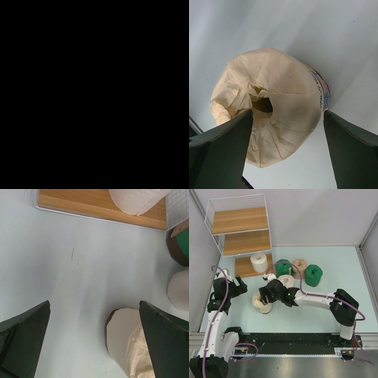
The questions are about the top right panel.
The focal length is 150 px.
From the wrist camera view, how far is the roll @ x=279, y=90 from the fingertips?
29 millimeters

